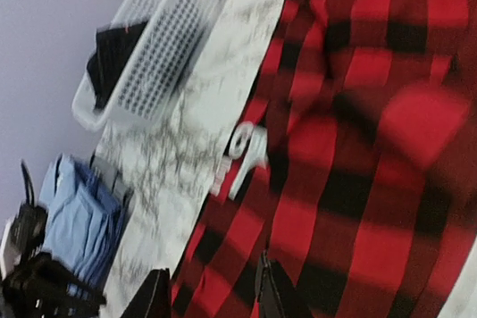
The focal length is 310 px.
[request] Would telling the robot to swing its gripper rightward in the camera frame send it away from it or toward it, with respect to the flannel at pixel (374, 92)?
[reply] toward it
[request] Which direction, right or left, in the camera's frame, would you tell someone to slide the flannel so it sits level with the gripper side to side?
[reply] left
